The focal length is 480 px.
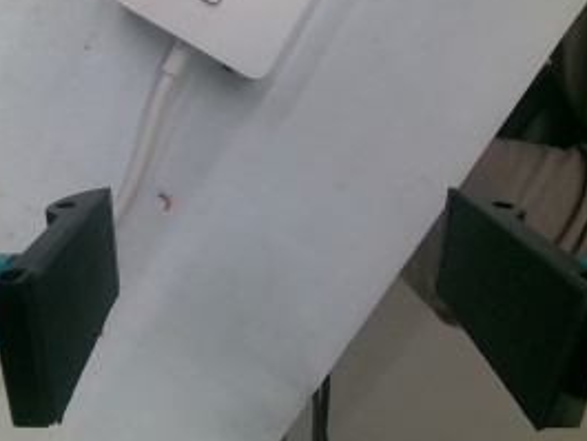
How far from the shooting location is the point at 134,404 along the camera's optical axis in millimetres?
300

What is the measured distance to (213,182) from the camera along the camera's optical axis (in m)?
0.27

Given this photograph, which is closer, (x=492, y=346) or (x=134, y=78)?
(x=492, y=346)

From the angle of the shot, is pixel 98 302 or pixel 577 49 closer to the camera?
pixel 98 302

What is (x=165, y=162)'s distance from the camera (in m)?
0.26

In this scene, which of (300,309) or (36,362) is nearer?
(36,362)

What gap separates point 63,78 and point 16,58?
0.03 meters

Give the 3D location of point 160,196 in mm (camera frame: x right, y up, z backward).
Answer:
(-76, 14, -268)

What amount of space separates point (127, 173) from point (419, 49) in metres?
0.17

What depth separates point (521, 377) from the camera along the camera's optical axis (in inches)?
3.55

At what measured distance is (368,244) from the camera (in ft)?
0.96

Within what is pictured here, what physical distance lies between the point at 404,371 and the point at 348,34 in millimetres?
1022

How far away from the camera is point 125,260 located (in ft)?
0.90

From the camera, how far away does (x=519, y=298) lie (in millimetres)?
90

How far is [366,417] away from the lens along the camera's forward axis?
46.31 inches

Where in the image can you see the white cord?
[153,134]

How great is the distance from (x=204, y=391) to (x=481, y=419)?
1105mm

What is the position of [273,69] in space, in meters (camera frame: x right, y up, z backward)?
(-0.011, 0.081, -0.259)
